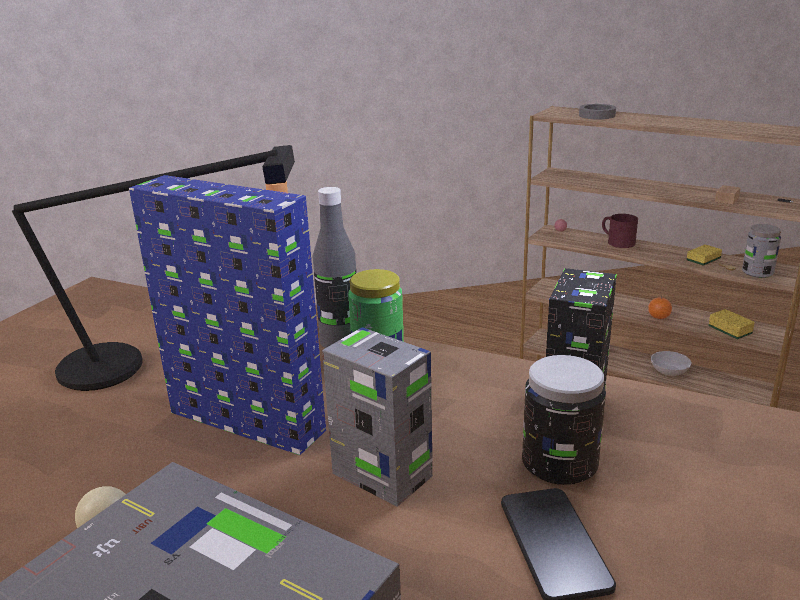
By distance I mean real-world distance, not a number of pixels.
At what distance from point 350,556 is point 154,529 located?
185 mm

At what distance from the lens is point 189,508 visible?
0.714 meters

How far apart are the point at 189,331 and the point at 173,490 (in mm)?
208

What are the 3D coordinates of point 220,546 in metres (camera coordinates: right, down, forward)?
(-0.158, 0.217, 0.667)

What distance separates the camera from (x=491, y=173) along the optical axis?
3.279 meters

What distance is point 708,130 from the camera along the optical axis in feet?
6.482

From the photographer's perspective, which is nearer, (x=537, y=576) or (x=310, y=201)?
(x=537, y=576)

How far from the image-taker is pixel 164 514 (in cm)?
70.7

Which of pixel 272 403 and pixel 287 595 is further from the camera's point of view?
pixel 272 403

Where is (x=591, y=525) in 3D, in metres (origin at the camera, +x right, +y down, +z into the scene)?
(0.191, 0.225, 0.756)

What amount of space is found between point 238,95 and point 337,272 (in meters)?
2.087

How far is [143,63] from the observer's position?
2800mm

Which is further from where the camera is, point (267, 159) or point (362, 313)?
point (362, 313)

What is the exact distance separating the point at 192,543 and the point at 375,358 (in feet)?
0.784

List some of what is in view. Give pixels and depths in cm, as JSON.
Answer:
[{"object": "box", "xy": [379, 413], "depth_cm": 75.2}]

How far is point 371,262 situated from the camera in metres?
3.329

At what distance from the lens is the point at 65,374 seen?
3.357 ft

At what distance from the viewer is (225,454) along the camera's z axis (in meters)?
0.880
